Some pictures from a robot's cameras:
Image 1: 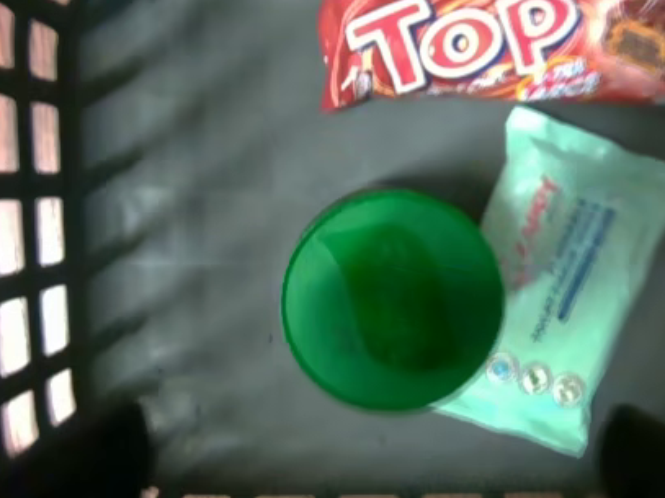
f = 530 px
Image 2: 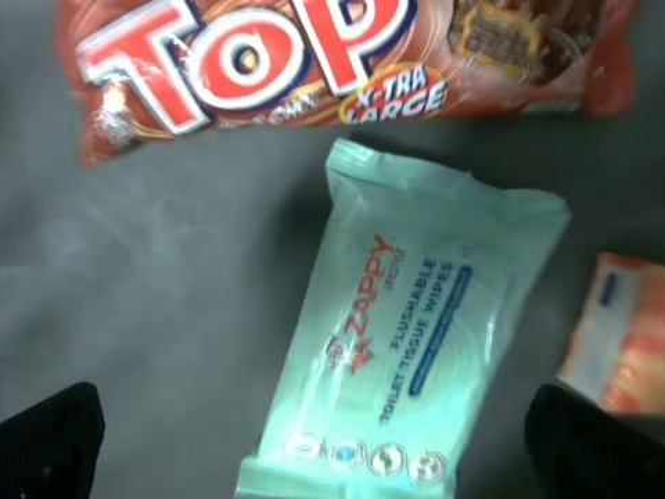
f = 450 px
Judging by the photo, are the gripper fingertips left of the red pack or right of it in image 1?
left
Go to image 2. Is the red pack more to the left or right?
left
